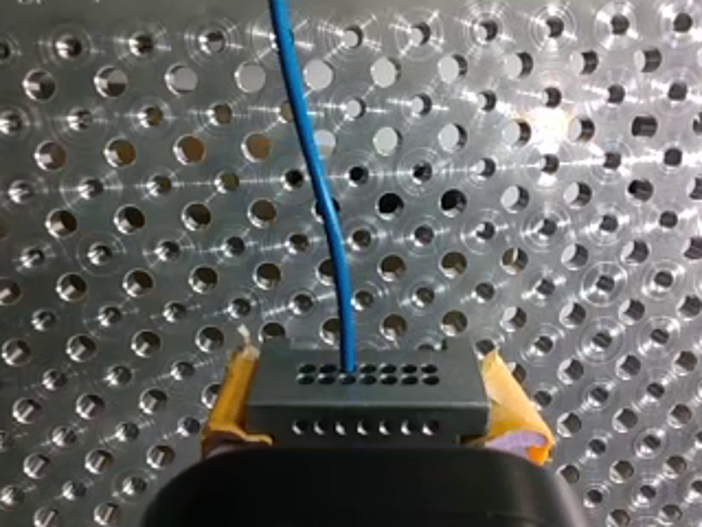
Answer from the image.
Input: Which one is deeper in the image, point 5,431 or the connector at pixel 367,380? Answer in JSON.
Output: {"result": "point 5,431"}
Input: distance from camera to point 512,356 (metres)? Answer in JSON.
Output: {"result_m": 0.223}
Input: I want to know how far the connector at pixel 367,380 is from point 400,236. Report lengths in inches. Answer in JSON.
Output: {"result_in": 3.6}
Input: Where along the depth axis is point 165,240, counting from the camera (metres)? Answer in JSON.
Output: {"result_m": 0.206}
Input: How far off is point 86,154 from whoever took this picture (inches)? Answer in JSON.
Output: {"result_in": 7.8}
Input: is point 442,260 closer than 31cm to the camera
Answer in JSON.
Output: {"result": true}
